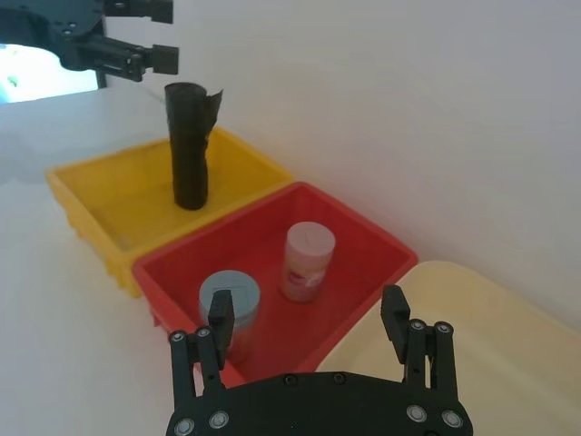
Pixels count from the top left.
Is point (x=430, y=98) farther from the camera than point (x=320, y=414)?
yes
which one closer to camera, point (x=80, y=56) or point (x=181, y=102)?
Closer: point (x=80, y=56)
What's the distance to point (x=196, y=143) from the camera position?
Maybe 16.7 inches.
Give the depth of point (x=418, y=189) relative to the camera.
It's 16.1 inches away.
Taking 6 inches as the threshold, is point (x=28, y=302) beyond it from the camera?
yes
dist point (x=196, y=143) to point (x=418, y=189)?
Roughly 10.4 inches in a straight line.
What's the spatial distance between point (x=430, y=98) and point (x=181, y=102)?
About 10.2 inches.
